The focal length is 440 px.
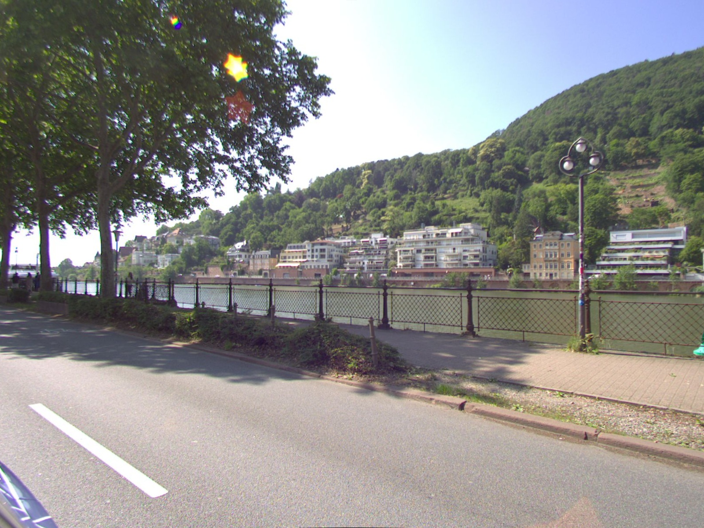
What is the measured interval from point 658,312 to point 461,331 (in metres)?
4.05

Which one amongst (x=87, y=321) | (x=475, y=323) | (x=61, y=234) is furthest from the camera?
(x=61, y=234)

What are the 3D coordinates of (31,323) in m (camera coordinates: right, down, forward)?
(-10.65, 1.91, 14.67)

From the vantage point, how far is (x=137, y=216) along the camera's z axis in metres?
37.2

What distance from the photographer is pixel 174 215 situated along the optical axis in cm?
3221

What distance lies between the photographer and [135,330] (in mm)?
12323

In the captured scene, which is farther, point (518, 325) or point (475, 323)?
point (475, 323)

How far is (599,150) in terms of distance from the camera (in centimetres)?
808

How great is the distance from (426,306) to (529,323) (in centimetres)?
255

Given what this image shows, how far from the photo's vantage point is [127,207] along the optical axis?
3645cm

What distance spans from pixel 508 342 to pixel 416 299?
2581 millimetres

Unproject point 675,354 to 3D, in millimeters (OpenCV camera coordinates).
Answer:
(5662, 1545, 7653)

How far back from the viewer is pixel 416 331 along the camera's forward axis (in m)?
11.5

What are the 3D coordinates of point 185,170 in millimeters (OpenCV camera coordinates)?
(-10142, -5496, 26758)

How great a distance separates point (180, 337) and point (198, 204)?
68.6 feet

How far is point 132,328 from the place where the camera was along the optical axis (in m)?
12.7

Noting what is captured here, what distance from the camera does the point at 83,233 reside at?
41.3 metres

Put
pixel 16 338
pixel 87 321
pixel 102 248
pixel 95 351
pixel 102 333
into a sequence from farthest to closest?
pixel 102 248 > pixel 87 321 > pixel 102 333 > pixel 16 338 > pixel 95 351

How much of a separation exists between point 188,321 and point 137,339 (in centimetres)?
181

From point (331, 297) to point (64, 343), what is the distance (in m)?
6.76

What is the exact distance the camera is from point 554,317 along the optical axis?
29.1 feet

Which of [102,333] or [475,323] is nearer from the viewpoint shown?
[475,323]

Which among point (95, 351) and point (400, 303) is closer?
point (95, 351)
